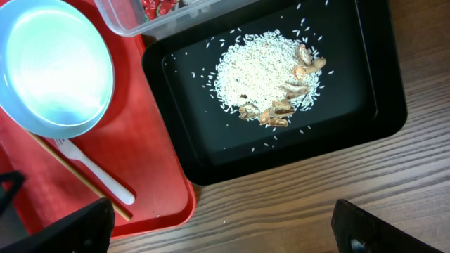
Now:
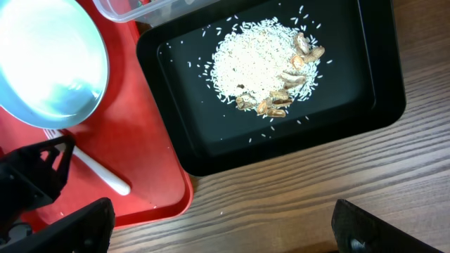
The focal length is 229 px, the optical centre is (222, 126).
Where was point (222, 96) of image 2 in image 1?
[225, 106]
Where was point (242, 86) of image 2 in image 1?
[245, 96]
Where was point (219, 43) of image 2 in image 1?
[223, 55]
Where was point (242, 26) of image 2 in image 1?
[245, 38]
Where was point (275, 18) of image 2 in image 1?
[277, 30]
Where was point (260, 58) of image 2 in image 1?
[263, 69]
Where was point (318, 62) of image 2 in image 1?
[319, 73]
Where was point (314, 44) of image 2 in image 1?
[316, 55]
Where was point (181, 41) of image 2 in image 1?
[186, 53]
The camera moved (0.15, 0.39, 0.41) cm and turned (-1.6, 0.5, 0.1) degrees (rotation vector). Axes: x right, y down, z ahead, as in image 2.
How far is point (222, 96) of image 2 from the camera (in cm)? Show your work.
In image 1: (225, 106)
Lens distortion: small
With the camera's turn undone = (225, 106) rotated by (1.6, -0.5, -0.1) degrees = (223, 100)
Shift in y = 100 - 96 = 4 px, too small to triangulate
Depth ≈ 30.0 cm
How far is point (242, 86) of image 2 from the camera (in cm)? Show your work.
In image 1: (245, 96)
Lens distortion: small
With the camera's turn undone = (245, 96) rotated by (1.6, -0.5, -0.1) degrees = (243, 89)
Shift in y = 89 - 86 = 3 px, too small to triangulate
Depth ≈ 29.2 cm
